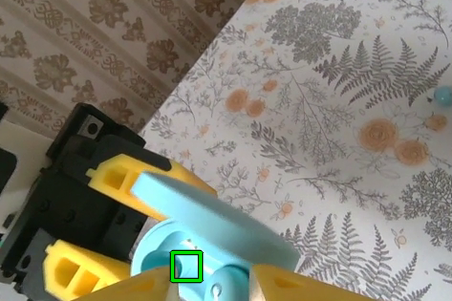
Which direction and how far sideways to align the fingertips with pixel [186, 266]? left: 0.9 cm
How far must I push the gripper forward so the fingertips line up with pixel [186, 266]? 3.5 cm
